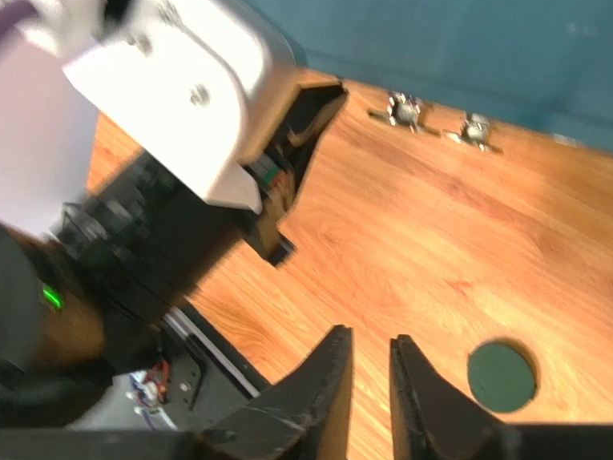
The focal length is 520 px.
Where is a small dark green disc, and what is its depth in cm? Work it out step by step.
Position in the image: (502, 380)
Endpoints: (493, 341), (509, 412)
Apparent size = √((509 − 493)² + (412 − 341)²) = 73 px
Actual size ≈ 5.2 cm
Distance from the camera = focal length × actual size / apparent size = 520 × 5.2 / 73 = 37.0 cm
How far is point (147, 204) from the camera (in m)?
0.20
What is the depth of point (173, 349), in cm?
62.3
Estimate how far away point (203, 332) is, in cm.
60.3
